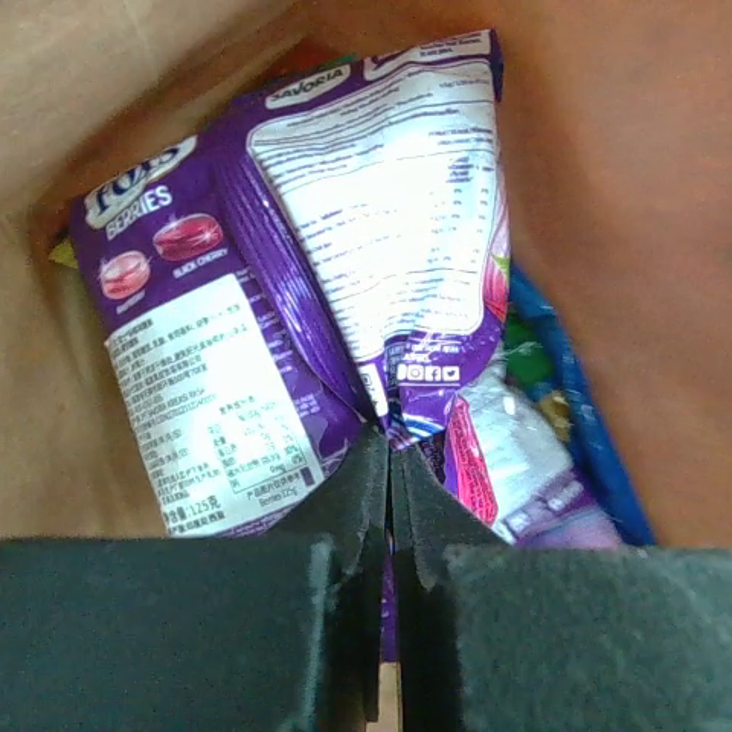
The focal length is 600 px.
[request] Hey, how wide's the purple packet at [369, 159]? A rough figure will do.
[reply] Roughly 0.06 m.
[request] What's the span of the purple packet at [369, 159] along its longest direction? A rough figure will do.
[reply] I make the purple packet at [369, 159] about 0.09 m.
